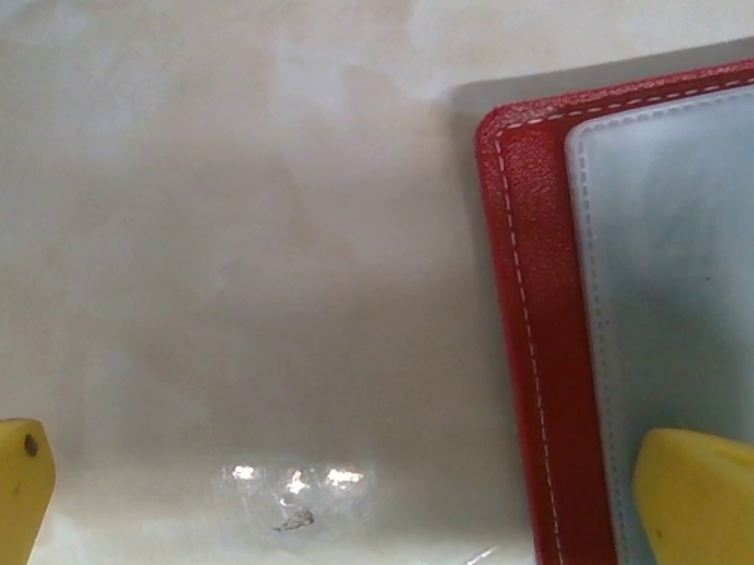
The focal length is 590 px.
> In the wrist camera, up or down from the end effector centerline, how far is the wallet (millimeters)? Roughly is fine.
up: 36
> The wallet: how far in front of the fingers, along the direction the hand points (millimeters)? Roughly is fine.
15
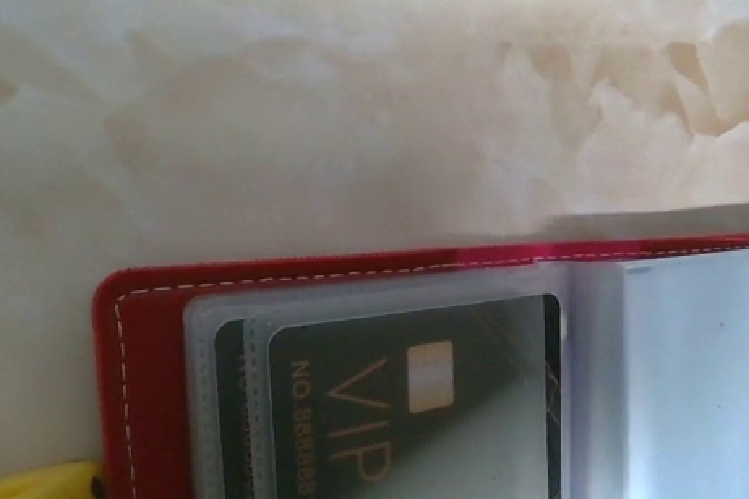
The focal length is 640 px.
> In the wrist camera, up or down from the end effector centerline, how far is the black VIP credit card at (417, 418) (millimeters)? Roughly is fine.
up: 5
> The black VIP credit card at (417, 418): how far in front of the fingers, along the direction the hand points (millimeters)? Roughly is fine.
11
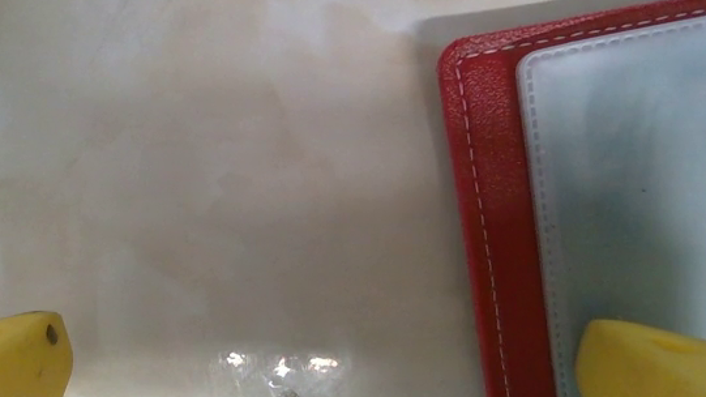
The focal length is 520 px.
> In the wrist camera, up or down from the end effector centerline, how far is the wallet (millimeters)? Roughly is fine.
up: 37
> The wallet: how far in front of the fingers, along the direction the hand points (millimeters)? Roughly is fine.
14
